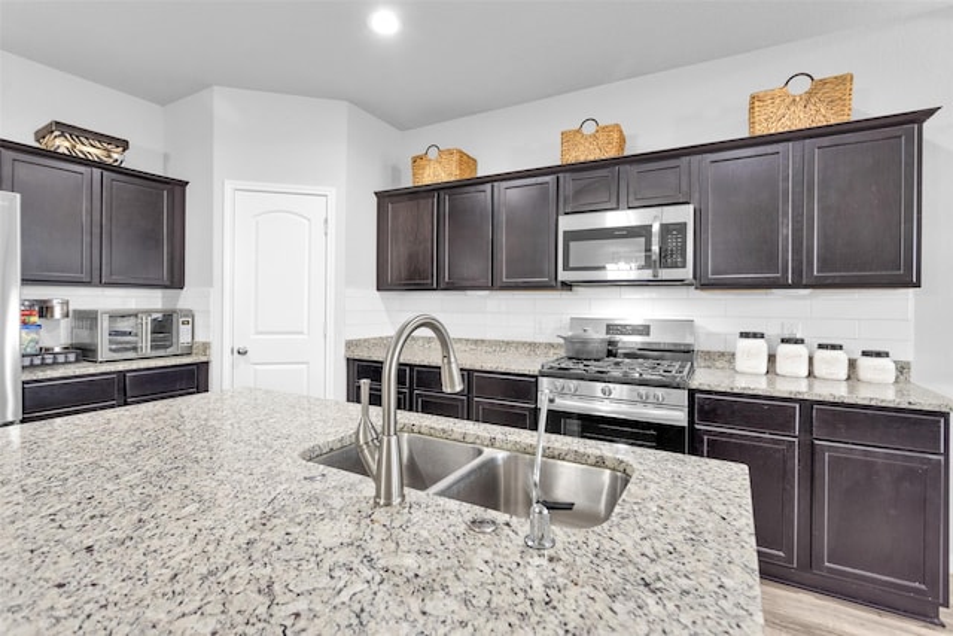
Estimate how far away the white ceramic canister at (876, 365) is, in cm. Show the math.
Opposite edges: (856, 367), (896, 367)
Physical size: about 20.4 cm
Size in pixels = 896 - 856 = 40 px
Focal length: about 470 px
Depth = focal length * physical size / size in pixels = 470 * 20.4 / 40 = 239.7 cm
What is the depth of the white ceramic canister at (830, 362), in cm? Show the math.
Opposite edges: (830, 343), (830, 380)
Physical size: about 19.4 cm
Size in pixels = 380 - 343 = 37 px
Depth = focal length * physical size / size in pixels = 470 * 19.4 / 37 = 246.4 cm
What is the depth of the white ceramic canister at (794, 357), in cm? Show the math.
Opposite edges: (792, 337), (792, 377)
Physical size: about 22.0 cm
Size in pixels = 377 - 337 = 40 px
Depth = focal length * physical size / size in pixels = 470 * 22.0 / 40 = 258.5 cm
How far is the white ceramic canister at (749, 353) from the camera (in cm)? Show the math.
Opposite edges: (752, 331), (752, 375)
Physical size: about 24.7 cm
Size in pixels = 375 - 331 = 44 px
Depth = focal length * physical size / size in pixels = 470 * 24.7 / 44 = 263.8 cm
